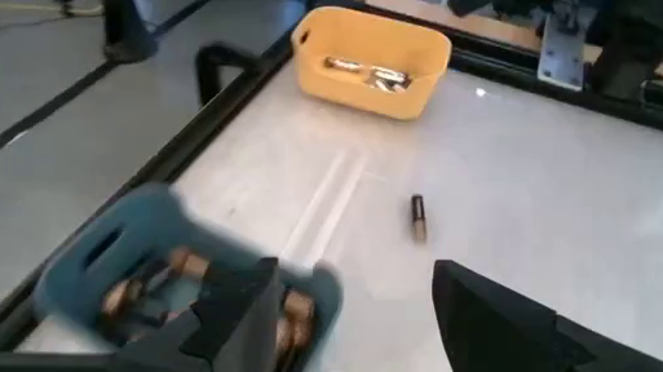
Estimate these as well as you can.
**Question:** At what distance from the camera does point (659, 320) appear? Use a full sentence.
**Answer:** The estimated depth of point (659, 320) from the camera is 32.0 cm.

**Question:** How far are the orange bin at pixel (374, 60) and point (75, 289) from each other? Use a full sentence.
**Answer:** The Euclidean distance from the orange bin at pixel (374, 60) to point (75, 289) measures 39.1 cm.

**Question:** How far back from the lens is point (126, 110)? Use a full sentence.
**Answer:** Along the camera's viewing axis, point (126, 110) is 175.8 cm out.

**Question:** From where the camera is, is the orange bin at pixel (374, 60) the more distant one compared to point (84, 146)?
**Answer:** Nope

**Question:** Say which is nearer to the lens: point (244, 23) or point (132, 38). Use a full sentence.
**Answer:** Depth-wise, of point (244, 23) and point (132, 38), the nearer is point (132, 38).

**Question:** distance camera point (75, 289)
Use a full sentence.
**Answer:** Measured from the camera, point (75, 289) is 23.7 cm away.

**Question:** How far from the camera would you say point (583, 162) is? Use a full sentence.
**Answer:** In this image, the depth of point (583, 162) is roughly 44.1 cm.

